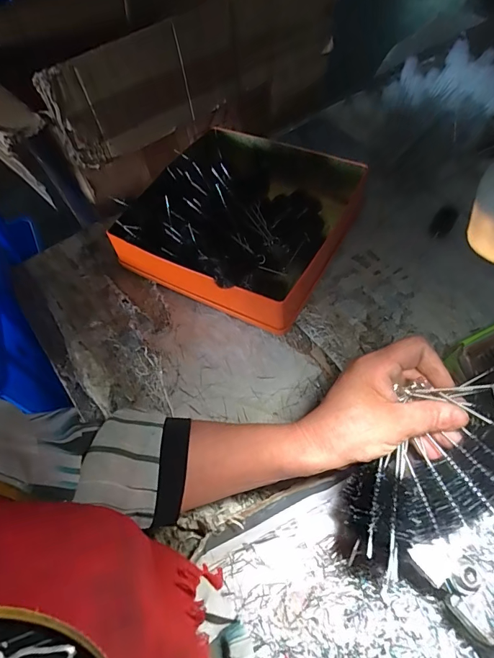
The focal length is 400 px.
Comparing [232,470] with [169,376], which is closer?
[232,470]

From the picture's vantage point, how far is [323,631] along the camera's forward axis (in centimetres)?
32.3

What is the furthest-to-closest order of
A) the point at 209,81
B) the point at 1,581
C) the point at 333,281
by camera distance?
1. the point at 209,81
2. the point at 333,281
3. the point at 1,581

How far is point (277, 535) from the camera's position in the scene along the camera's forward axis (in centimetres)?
36.2

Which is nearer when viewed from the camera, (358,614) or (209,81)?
(358,614)

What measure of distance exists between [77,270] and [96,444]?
13.32 inches

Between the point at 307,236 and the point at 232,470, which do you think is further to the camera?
the point at 307,236

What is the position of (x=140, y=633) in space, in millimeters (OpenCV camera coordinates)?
(-58, 165, 218)

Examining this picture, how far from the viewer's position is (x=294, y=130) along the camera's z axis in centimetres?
70.4

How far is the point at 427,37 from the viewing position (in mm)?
892

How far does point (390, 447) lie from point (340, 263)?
0.29 metres

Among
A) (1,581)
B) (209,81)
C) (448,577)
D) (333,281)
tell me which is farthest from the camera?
(209,81)

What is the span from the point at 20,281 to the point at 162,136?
0.29m

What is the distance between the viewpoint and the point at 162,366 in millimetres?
462

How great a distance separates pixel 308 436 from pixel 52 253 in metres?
0.46

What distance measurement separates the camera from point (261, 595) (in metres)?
0.34

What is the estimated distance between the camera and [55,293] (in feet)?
1.79

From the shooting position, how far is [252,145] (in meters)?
0.58

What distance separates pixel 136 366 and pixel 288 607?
0.28 meters

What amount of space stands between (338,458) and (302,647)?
0.548 ft

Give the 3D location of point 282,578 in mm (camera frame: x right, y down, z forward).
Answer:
(31, 214, 345)

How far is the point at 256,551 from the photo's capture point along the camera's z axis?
358mm

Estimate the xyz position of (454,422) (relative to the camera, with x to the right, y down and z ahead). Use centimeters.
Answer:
(14.8, 6.7, 28.8)
